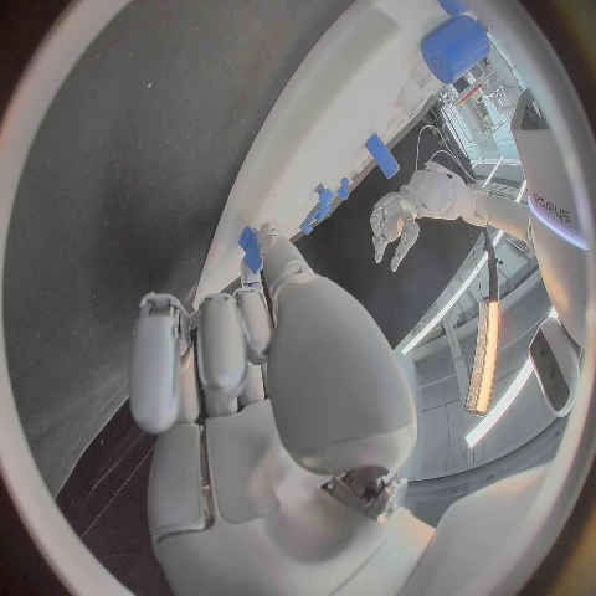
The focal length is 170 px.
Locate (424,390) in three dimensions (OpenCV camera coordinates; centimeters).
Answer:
(218.8, 123.6, 210.2)

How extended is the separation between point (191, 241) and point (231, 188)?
0.105 feet

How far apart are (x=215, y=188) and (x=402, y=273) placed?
4.594ft

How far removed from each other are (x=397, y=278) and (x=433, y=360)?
2201 millimetres

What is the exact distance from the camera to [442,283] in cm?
109.6

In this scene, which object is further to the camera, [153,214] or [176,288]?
[176,288]

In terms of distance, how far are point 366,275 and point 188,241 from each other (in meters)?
1.274

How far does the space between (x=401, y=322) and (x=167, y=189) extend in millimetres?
1595

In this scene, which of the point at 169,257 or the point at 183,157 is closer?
the point at 183,157

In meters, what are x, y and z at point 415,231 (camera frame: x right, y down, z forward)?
(0.281, -0.120, 0.310)

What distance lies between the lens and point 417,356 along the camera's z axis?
2.418 metres

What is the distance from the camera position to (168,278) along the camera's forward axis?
3.33 inches

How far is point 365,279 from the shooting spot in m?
1.199

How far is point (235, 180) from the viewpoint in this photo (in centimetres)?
7.3

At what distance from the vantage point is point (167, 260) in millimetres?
72

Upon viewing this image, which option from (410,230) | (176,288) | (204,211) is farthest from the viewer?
(410,230)

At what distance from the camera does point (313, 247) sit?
3.839 feet

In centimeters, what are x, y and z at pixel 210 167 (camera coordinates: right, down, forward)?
(-3.1, -4.0, 5.3)

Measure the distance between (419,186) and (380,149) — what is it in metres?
0.287

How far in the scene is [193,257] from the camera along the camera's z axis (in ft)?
0.310

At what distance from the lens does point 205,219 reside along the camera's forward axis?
0.253 feet

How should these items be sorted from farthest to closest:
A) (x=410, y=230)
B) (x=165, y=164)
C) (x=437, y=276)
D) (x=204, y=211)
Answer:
(x=437, y=276)
(x=410, y=230)
(x=204, y=211)
(x=165, y=164)

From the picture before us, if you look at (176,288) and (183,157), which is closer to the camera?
(183,157)
